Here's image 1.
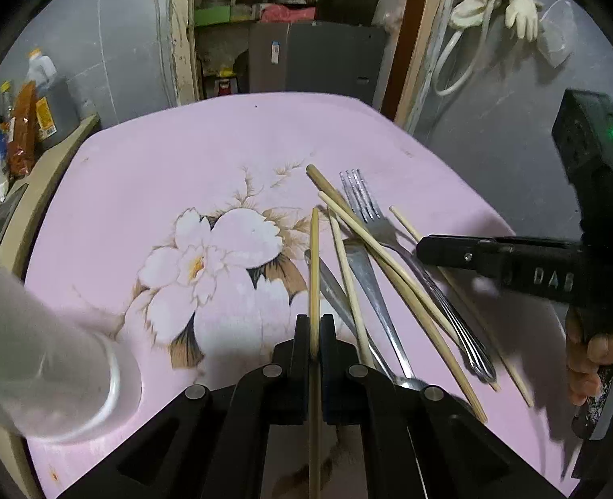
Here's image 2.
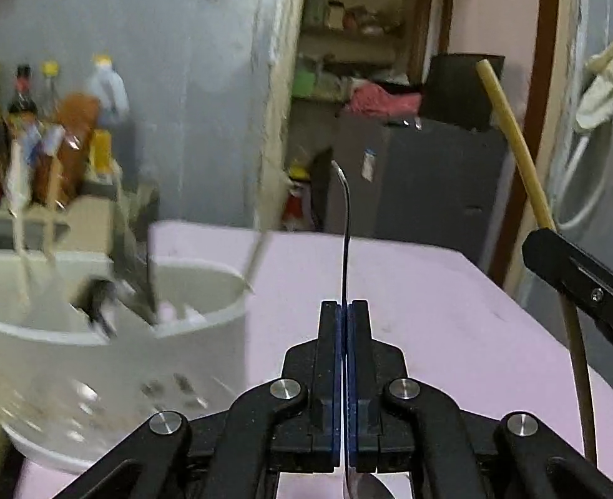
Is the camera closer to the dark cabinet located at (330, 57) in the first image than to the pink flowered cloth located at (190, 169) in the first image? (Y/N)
N
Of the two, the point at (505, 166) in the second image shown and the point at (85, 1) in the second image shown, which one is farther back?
The point at (505, 166) in the second image shown
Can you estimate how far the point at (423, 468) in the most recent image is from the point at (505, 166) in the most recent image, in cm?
139.0 cm
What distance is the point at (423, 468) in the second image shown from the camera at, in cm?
5.9 cm
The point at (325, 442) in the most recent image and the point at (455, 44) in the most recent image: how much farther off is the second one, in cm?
148.9 cm
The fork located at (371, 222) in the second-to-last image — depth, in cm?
18.1 cm
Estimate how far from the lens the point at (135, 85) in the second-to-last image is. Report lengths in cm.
36.3 cm
